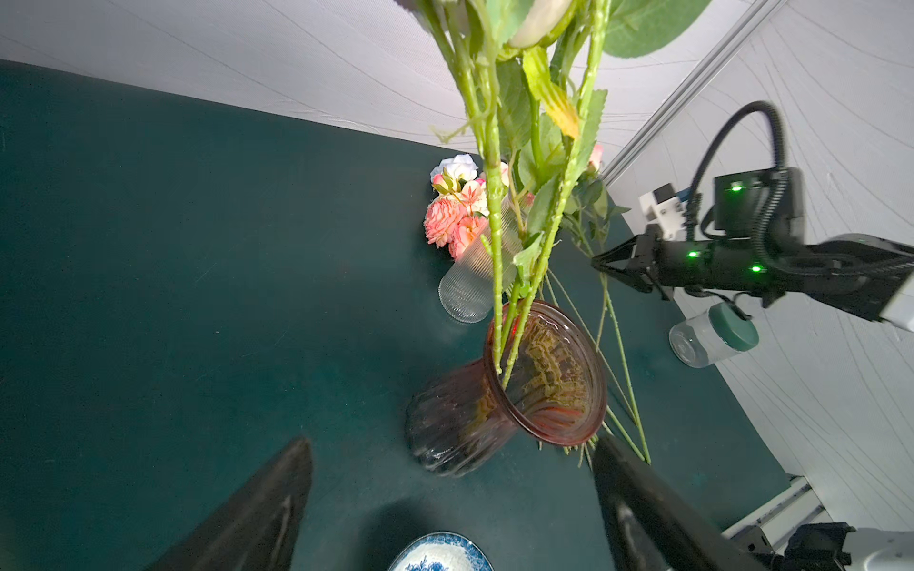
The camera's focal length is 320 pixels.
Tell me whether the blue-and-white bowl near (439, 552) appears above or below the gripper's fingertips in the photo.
Below
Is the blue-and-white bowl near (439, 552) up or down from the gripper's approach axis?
down
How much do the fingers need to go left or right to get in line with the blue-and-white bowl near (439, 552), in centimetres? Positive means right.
-1.2
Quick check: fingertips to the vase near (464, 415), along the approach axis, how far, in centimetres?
12.9
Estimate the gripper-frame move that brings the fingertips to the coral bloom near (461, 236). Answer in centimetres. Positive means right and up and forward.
(1.4, -7.2, 37.7)
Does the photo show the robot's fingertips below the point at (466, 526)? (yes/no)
No
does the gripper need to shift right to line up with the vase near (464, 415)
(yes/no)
Yes
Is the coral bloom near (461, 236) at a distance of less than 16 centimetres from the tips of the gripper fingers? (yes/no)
No
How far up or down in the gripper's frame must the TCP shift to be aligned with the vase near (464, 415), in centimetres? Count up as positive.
-13.0
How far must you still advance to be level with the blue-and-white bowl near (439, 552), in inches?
3.6
